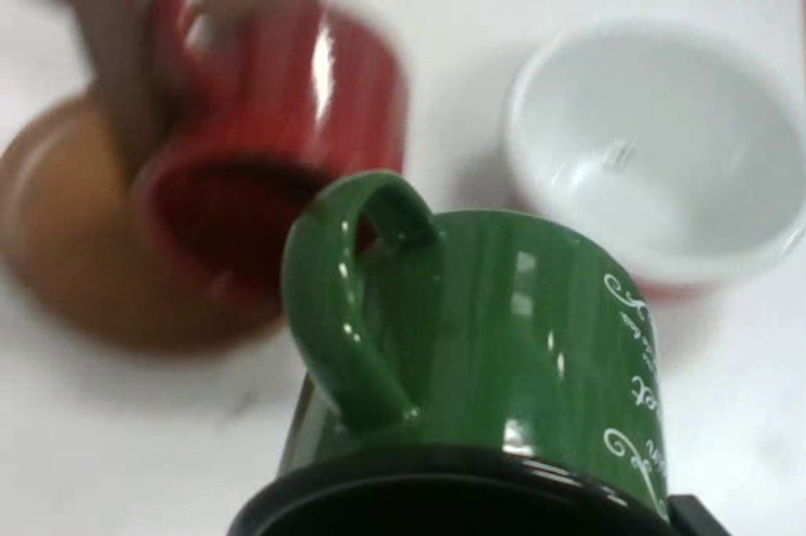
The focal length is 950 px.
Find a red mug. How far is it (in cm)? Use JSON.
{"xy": [294, 94], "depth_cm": 32.8}
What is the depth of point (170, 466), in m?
0.399
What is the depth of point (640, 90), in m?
0.480
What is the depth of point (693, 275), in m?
0.422
